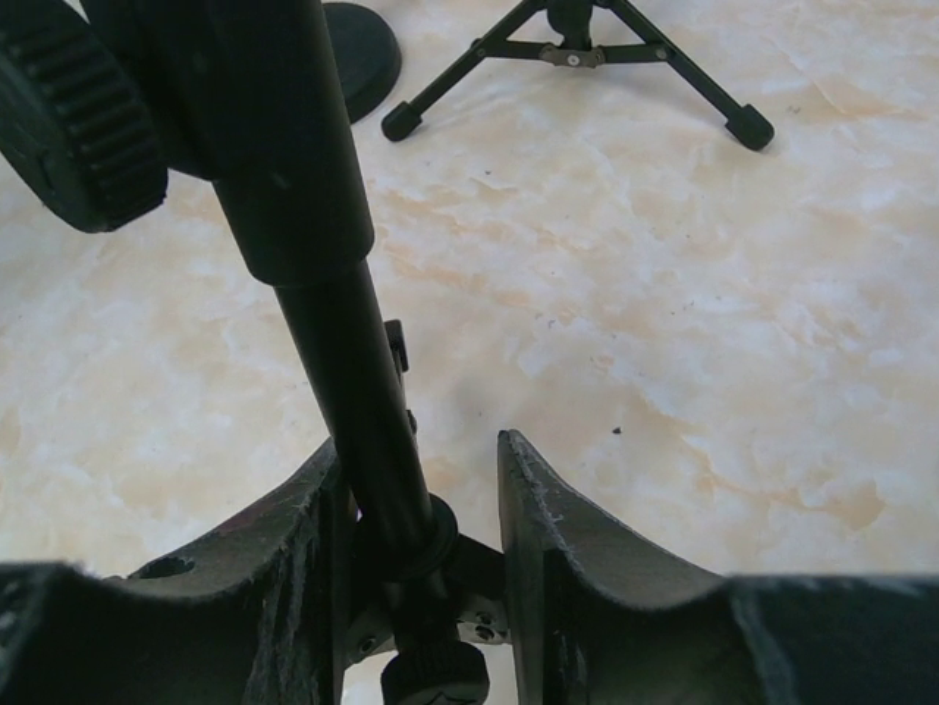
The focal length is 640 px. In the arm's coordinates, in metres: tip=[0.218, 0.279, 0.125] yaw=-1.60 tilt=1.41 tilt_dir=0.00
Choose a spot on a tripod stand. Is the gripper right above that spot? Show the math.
Tripod stand: at (575, 55)
Going straight down, the gripper lands at: (432, 444)
Error right in the picture ≈ 0.058 m
Error up in the picture ≈ 0.258 m
Picture right, in the arm's axes = (cos(yaw), sin(yaw)) = (cos(-1.60), sin(-1.60)) = (-0.029, -1.000)
Picture up, in the arm's axes = (-sin(yaw), cos(yaw)) = (1.000, -0.029)
Move = error right × picture right + error up × picture up = 0.058 × (-0.029, -1.000) + 0.258 × (1.000, -0.029) = (0.256, -0.065) m
Goal = tip + move = (0.218, 0.279) + (0.256, -0.065) = (0.474, 0.214) m
Distance to move = √(0.256² + (-0.065)²) = 0.264 m
Lined up (within 0.02 m)? 0.264 ≥ 0.02, so no
